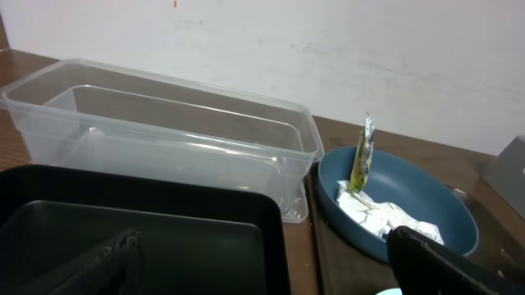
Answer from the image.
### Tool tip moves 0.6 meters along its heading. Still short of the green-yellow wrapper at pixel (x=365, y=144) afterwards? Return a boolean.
false

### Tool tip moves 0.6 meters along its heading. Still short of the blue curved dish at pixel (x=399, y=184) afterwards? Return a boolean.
false

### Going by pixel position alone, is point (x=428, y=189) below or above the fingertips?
above

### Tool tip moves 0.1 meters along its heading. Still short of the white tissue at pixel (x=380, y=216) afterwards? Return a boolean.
true

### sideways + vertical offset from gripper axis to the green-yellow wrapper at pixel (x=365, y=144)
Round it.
right by 0.14 meters; down by 0.09 meters

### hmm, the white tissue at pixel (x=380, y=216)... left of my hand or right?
right

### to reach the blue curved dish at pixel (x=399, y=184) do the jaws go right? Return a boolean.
true

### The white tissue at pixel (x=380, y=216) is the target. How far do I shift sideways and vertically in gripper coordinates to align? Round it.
right by 0.14 meters; down by 0.14 meters

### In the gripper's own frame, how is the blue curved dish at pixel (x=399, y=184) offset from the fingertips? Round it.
right by 0.21 meters; down by 0.16 meters; forward by 0.27 meters

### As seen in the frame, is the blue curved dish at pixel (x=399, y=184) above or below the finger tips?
above

